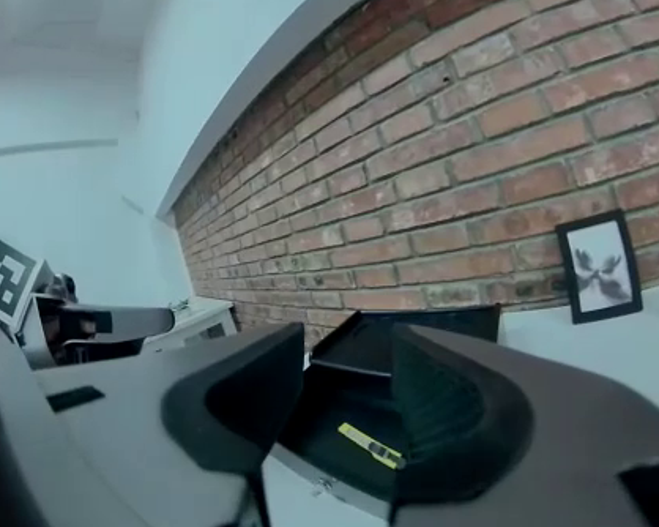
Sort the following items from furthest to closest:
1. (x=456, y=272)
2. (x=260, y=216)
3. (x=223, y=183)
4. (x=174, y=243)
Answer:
(x=174, y=243) > (x=223, y=183) > (x=260, y=216) > (x=456, y=272)

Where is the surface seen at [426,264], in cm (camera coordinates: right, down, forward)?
(19.2, 0.6, 45.1)

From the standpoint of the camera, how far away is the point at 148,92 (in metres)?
1.185

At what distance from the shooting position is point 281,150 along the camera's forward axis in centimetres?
63.6

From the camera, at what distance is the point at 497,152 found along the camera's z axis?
0.298 metres

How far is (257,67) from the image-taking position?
44.6 centimetres

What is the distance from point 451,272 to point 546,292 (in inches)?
6.82

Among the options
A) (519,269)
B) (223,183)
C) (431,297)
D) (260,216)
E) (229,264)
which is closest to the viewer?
(519,269)

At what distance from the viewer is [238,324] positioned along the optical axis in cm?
122.9

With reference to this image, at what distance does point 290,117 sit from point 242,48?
229 mm

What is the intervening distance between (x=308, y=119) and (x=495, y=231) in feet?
1.665

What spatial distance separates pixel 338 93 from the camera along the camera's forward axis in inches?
17.79

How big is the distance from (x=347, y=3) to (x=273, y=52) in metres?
0.208

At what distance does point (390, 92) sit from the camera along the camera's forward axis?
0.376m

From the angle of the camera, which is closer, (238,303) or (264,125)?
(264,125)

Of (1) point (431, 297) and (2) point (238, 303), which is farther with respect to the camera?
(2) point (238, 303)

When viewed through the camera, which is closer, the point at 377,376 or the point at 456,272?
the point at 377,376

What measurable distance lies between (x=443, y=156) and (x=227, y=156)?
83.9cm

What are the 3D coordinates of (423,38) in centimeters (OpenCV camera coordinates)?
(17.2, -40.8, 29.1)

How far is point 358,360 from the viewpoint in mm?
301

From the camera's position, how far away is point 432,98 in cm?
33.0

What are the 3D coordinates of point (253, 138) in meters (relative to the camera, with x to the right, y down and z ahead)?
(-0.270, -0.416, 0.713)

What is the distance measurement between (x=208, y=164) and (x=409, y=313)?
43.00 inches
